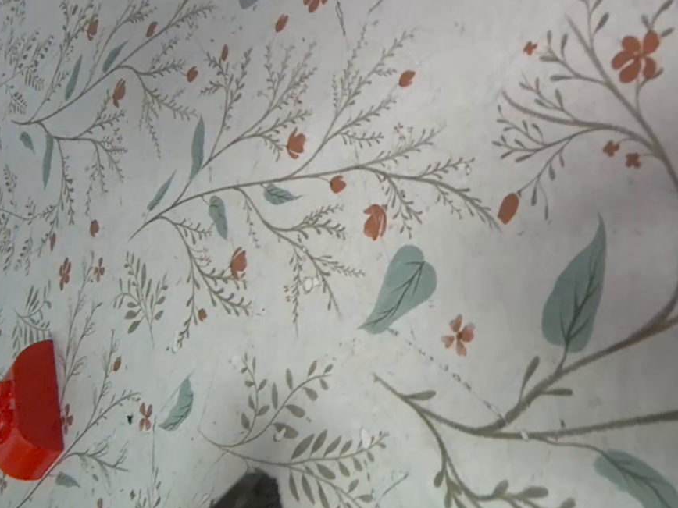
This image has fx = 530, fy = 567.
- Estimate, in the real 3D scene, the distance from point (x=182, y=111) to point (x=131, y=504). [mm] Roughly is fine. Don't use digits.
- One hundred seventy-four millimetres.
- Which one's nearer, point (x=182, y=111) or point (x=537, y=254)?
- Point (x=537, y=254).
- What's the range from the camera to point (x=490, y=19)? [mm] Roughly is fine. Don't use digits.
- One hundred fifty-four millimetres.
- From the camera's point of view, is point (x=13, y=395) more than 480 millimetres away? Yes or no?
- No.
